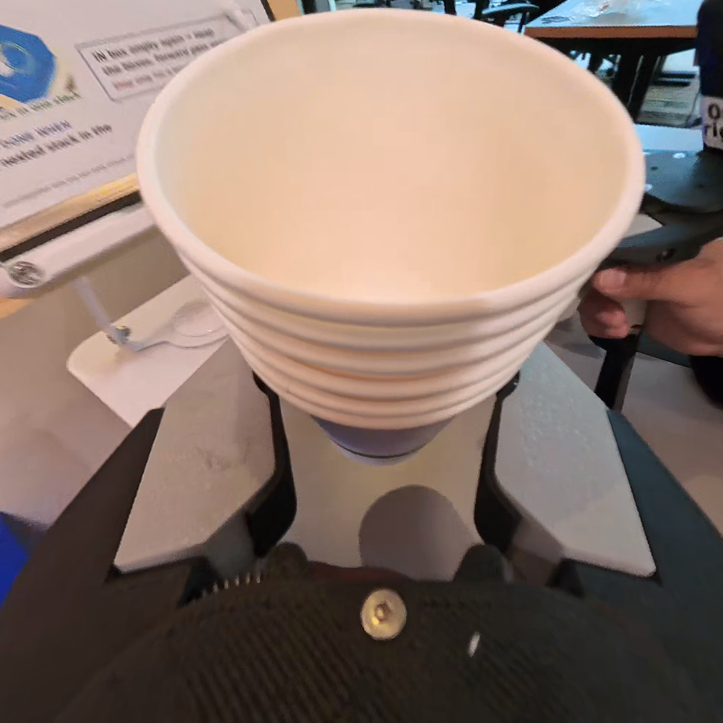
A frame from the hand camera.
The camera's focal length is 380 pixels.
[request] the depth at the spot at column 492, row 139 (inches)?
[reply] 3.7 inches
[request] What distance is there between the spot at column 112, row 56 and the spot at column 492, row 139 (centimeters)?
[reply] 25.1 centimeters
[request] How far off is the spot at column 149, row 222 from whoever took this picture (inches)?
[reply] 9.1 inches
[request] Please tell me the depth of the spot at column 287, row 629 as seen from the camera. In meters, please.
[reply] 0.050 meters
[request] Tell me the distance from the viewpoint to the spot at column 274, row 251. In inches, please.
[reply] 4.3 inches
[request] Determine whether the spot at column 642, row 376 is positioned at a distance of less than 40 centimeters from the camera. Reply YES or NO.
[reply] YES
